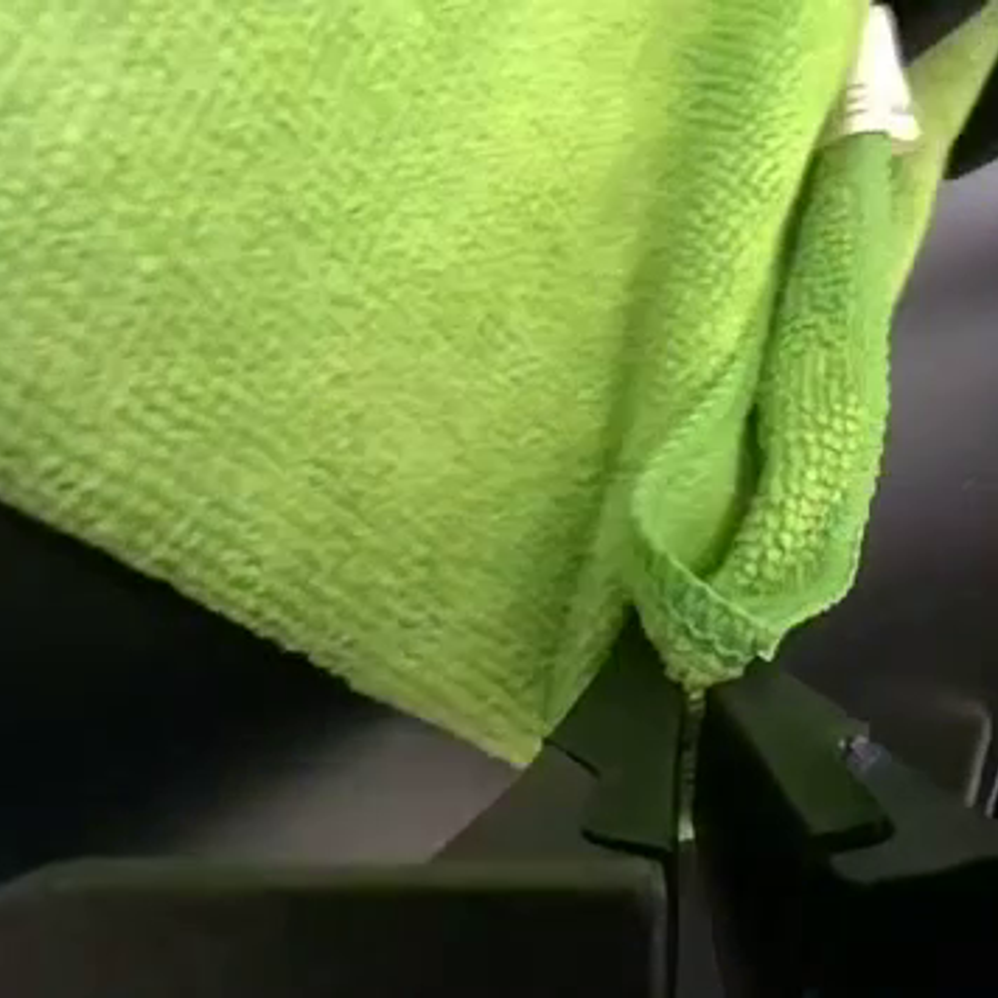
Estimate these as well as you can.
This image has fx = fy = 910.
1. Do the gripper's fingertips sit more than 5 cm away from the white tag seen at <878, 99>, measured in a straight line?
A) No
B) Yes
B
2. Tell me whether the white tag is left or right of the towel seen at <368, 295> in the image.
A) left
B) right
B
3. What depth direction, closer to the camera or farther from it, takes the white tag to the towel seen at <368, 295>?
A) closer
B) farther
A
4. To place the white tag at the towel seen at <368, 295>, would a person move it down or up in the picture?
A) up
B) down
B
